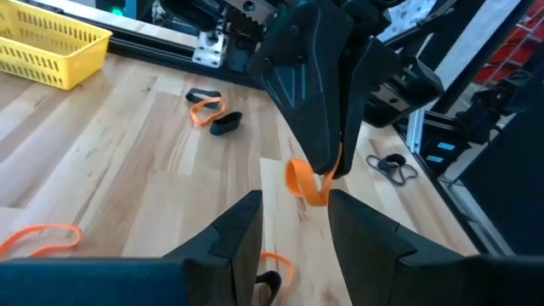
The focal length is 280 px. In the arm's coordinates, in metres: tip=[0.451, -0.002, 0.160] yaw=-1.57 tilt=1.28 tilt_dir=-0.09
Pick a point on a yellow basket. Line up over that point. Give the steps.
Yellow basket: pixel (63, 59)
Going straight down, the gripper lands: below the image
Error right in the image ≈ -0.251 m
Error up in the image ≈ 0.263 m
Image right, in the arm's axes = (cos(yaw), sin(yaw)) = (cos(-1.57), sin(-1.57)) = (0.001, -1.000)
Image up, in the arm's axes = (-sin(yaw), cos(yaw)) = (1.000, 0.001)
Move = error right × image right + error up × image up = -0.251 × (0.001, -1.000) + 0.263 × (1.000, 0.001) = (0.263, 0.251) m
Goal = tip + move = (0.451, -0.002) + (0.263, 0.251) = (0.714, 0.249) m
Length of the move = √(0.263² + 0.251²) = 0.364 m
Lined up already (within 0.02 m)? 0.364 ≥ 0.02, so no
